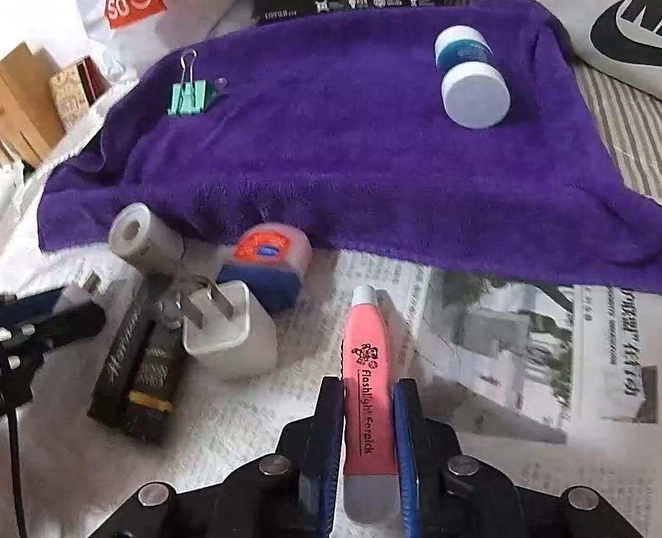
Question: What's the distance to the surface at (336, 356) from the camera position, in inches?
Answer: 5.8 inches

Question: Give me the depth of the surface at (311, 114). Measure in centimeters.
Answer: 23.9 centimeters

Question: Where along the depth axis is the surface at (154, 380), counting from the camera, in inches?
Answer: 5.8 inches

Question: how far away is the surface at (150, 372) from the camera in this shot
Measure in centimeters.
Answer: 15.1 centimeters

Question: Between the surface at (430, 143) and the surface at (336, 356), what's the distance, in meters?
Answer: 0.122 meters

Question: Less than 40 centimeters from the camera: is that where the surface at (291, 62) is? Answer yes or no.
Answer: yes

